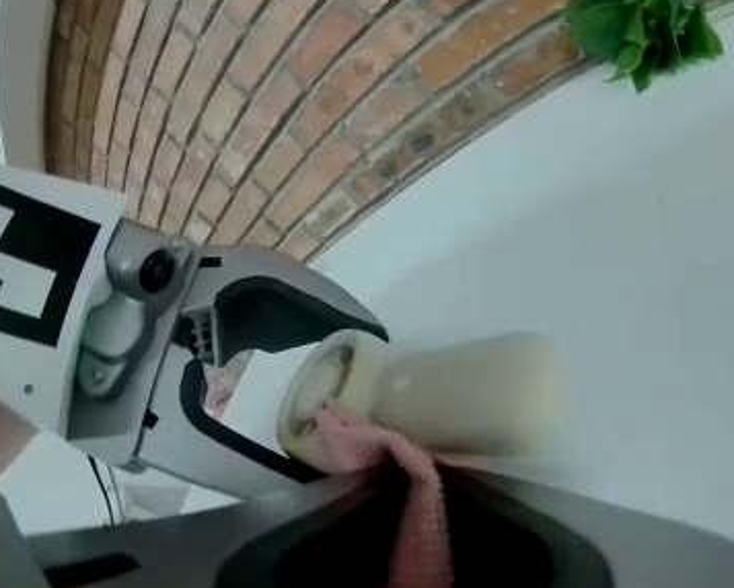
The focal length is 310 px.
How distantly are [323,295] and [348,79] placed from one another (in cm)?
32.3

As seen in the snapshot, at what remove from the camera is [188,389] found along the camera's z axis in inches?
4.90

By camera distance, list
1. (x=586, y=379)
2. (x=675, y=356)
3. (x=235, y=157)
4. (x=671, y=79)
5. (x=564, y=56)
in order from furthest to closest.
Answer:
(x=235, y=157) → (x=564, y=56) → (x=671, y=79) → (x=586, y=379) → (x=675, y=356)

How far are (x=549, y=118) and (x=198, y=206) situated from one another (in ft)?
2.009

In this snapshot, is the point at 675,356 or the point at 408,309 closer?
the point at 675,356

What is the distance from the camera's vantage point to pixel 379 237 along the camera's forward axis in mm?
378

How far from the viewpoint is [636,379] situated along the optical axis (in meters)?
0.073

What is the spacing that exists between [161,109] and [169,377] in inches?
21.59

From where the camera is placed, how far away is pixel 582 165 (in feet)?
0.529

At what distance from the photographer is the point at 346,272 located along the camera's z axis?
38.9 cm

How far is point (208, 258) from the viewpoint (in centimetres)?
15.3

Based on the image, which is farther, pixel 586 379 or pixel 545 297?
pixel 545 297

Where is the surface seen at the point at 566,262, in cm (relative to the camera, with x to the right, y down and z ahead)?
(9.3, -1.6, 12.7)

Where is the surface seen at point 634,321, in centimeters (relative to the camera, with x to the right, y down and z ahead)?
(9.2, 0.9, 8.4)

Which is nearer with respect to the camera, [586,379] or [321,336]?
[586,379]

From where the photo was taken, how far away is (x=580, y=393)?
0.313 feet

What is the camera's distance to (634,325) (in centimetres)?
8.3

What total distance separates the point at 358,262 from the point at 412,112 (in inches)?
7.89

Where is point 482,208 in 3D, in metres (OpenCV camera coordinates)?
(0.088, -0.068, 0.228)

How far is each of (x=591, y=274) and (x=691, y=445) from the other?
8.0 centimetres

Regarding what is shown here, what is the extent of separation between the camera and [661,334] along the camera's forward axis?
7.3 centimetres

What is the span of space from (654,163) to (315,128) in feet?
1.328

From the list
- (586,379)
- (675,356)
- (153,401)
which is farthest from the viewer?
(153,401)
